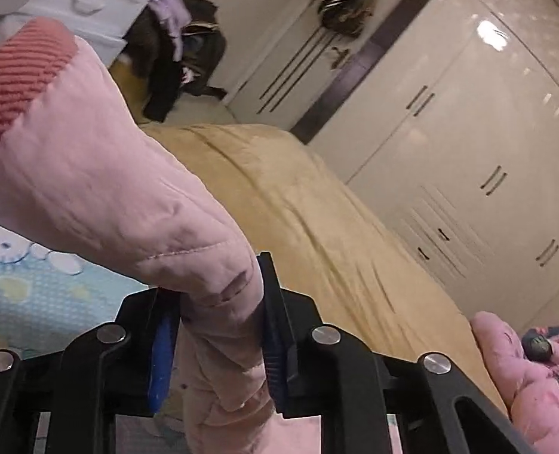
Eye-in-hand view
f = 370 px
Q1. How far does the ribbed dark pink cuff near (3,101) lie from the point of view of this shot?
A1. 0.049 m

Q2. What's the camera's distance to the spot at (254,242)?
A2. 0.648 m

Q3. Let me know the depth of the spot at (242,138).
A3. 1.040 m

